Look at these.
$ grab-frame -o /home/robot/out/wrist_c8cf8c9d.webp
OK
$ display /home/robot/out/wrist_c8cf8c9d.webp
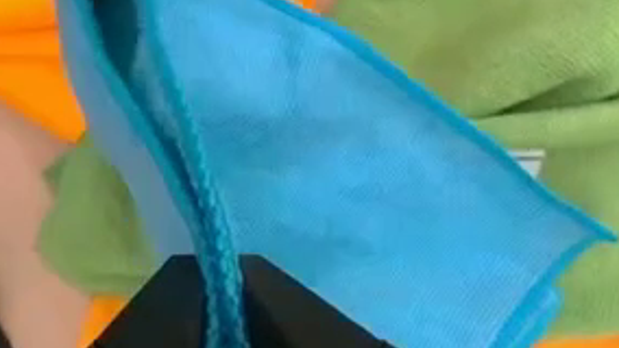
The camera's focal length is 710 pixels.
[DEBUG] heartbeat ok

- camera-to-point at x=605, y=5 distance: 297 millimeters
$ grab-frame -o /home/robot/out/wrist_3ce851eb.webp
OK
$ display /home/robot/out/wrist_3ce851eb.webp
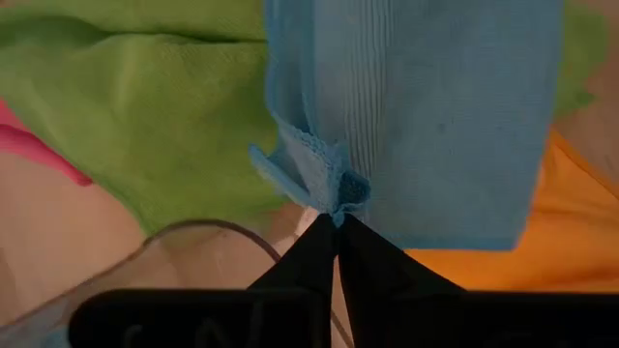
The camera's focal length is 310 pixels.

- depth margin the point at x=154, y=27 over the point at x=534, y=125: 28 millimeters
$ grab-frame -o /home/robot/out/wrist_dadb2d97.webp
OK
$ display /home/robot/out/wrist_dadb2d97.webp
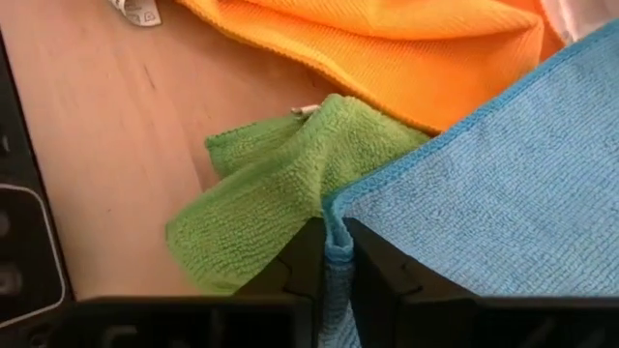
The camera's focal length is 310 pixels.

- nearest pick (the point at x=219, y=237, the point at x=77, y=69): The point at x=219, y=237
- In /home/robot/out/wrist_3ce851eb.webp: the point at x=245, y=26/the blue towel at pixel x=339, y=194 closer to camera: The blue towel at pixel x=339, y=194
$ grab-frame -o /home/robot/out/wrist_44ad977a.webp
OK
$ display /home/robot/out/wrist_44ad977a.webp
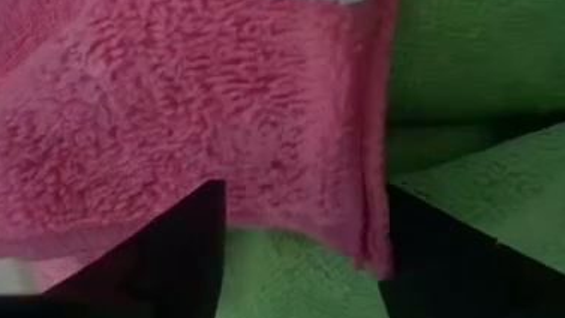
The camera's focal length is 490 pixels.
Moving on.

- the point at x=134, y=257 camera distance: 69 millimeters
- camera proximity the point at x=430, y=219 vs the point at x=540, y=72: The point at x=430, y=219
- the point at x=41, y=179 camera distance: 125 millimeters
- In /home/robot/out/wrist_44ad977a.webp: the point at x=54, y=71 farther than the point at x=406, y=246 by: 36 millimeters
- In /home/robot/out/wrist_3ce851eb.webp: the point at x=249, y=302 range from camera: 34 millimeters
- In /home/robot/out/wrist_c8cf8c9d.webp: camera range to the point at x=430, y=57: 328 millimeters
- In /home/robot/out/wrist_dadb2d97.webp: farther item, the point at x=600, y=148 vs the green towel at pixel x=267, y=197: The point at x=600, y=148
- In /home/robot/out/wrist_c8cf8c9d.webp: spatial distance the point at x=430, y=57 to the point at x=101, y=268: 172 millimeters
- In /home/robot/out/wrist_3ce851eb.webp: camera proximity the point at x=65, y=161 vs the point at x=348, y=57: The point at x=348, y=57
